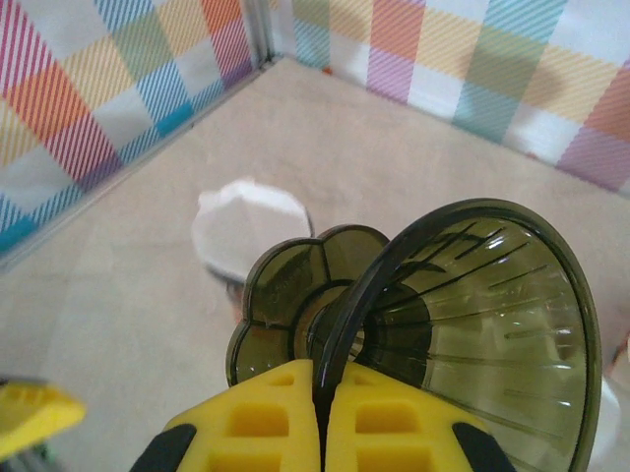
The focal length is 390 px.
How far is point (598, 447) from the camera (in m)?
0.39
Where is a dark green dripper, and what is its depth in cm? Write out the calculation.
Location: (469, 309)
Edges: (252, 269), (600, 358)
Span in pixels = √((600 − 252)² + (358 − 269)²) = 359 px
True span ≈ 12.7 cm
Depth = focal length × true span ÷ span in pixels = 390 × 12.7 ÷ 359 = 13.8 cm
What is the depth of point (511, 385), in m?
0.14
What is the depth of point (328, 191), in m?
0.59
